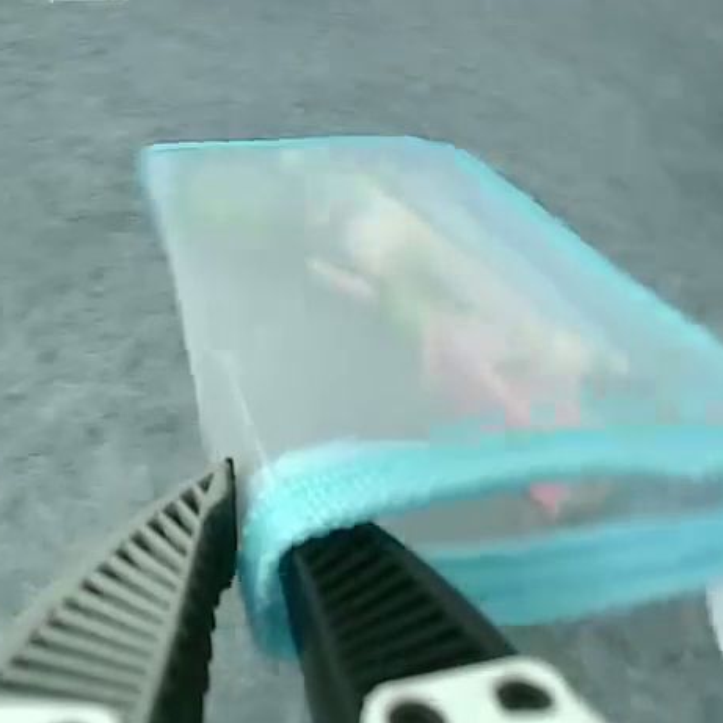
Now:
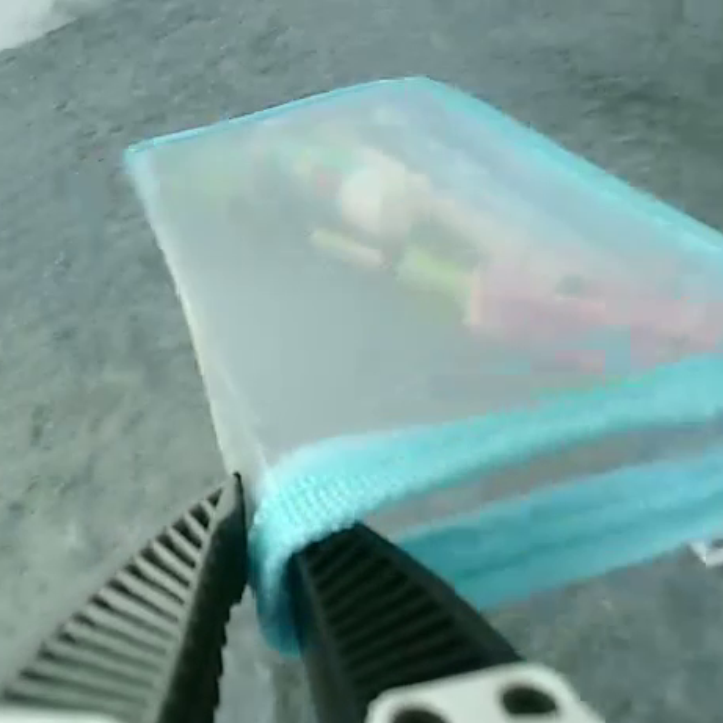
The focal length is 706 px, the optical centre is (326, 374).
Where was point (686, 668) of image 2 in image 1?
out of view
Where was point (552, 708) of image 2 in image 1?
on the gripper
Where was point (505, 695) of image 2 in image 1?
on the gripper
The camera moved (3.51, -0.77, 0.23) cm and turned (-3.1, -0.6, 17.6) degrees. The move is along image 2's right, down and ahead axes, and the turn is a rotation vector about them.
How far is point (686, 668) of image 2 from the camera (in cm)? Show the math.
In image 1: out of view, so can't triangulate
Depth by eye ≈ 16.2 cm
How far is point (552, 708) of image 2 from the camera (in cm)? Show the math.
In image 1: it moves with the camera, so can't triangulate
Depth by eye ≈ 7.3 cm
